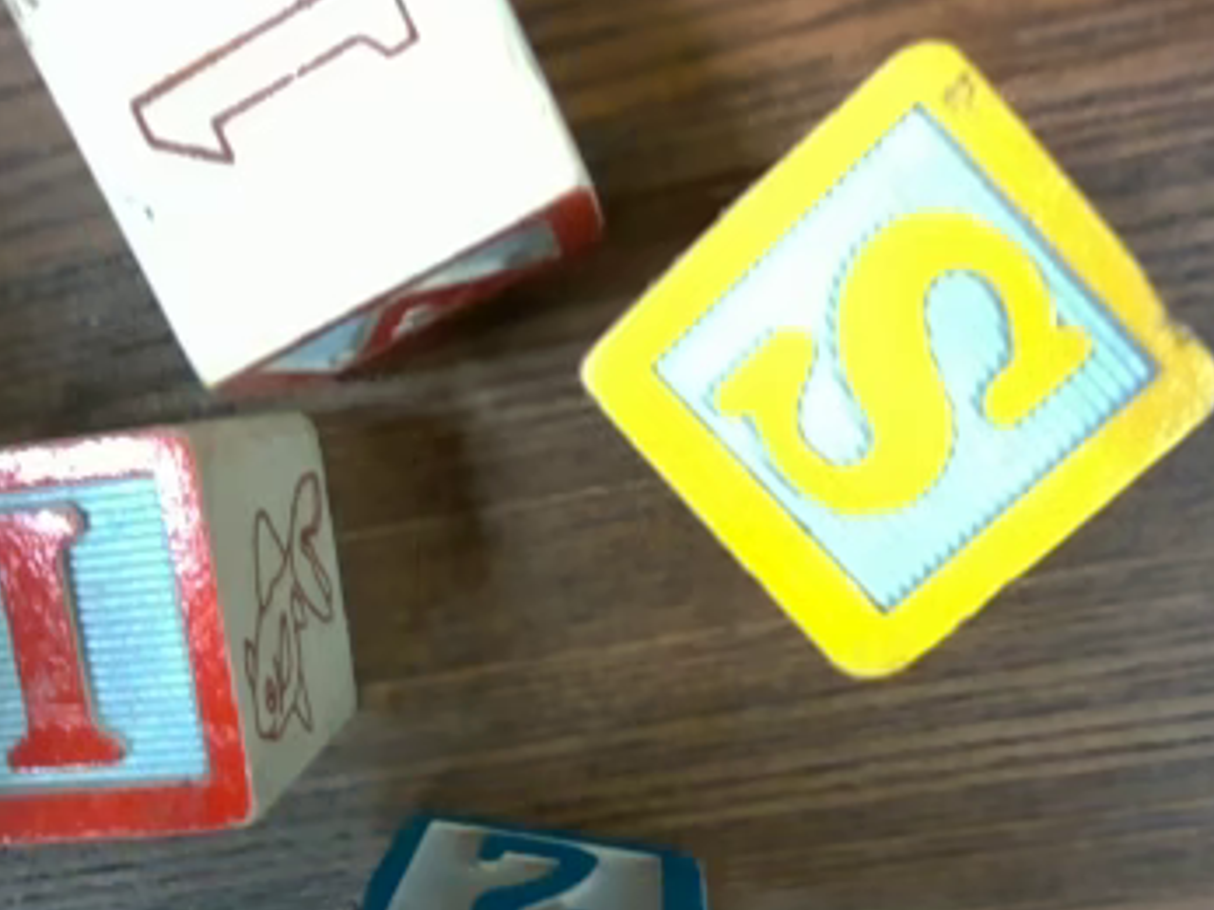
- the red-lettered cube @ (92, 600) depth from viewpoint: 8.1 cm.
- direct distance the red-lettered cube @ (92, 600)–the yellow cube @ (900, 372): 5.7 cm.
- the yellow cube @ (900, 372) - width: 2.9 cm.
